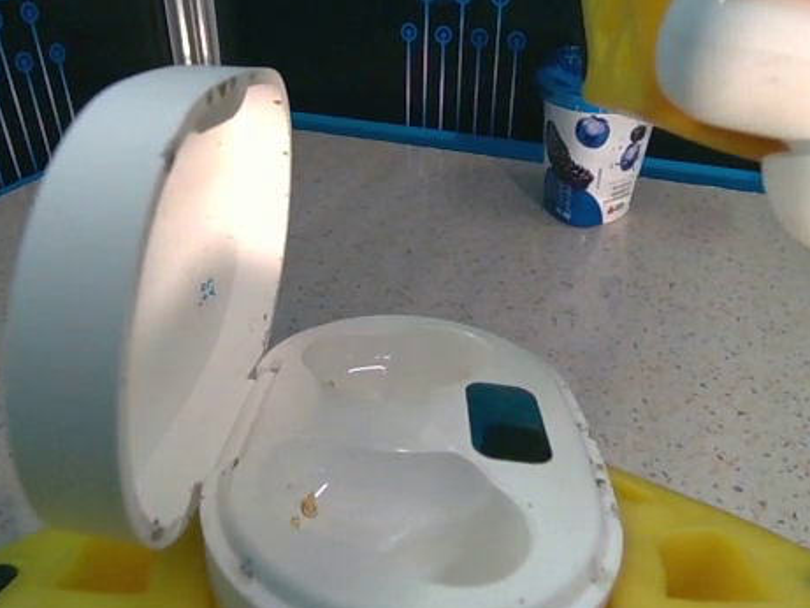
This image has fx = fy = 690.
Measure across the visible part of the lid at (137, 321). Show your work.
Actual size ≈ 3.9 cm
Edge pixels: (94, 532), (190, 67)
Size in the image = √((190 - 94)² + (532 - 67)²) = 475 px
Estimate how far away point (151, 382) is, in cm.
6.6
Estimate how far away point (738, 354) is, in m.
0.361
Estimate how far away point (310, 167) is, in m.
0.601
